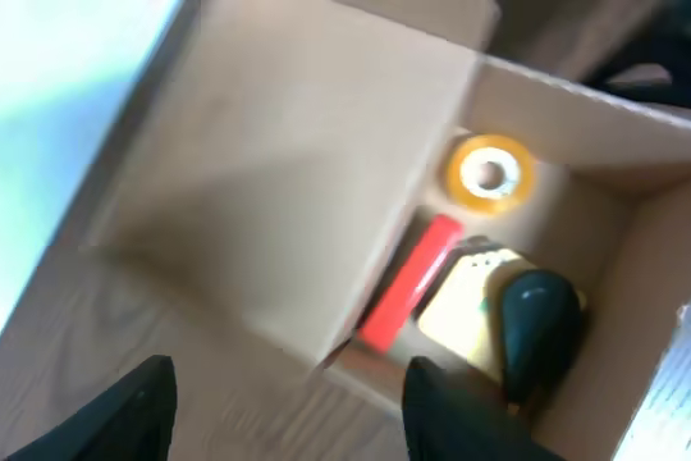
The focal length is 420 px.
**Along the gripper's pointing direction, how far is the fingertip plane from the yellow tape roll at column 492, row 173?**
21.3 centimetres

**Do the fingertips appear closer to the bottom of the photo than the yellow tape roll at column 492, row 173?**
Yes

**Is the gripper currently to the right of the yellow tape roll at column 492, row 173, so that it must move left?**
No

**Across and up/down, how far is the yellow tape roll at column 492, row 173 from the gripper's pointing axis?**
14.7 centimetres to the right / 2.1 centimetres down

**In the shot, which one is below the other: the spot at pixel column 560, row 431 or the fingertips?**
The spot at pixel column 560, row 431

